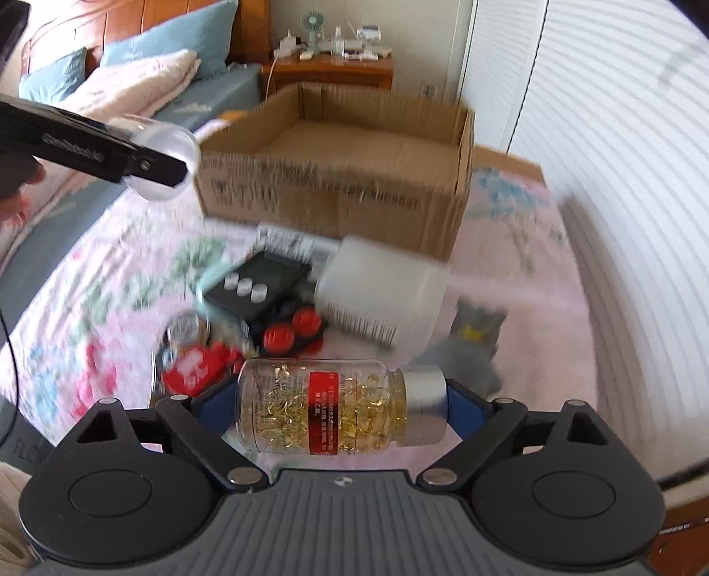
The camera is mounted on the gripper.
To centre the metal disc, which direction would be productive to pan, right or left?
left
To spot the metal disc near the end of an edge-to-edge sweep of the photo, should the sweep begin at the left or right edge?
right
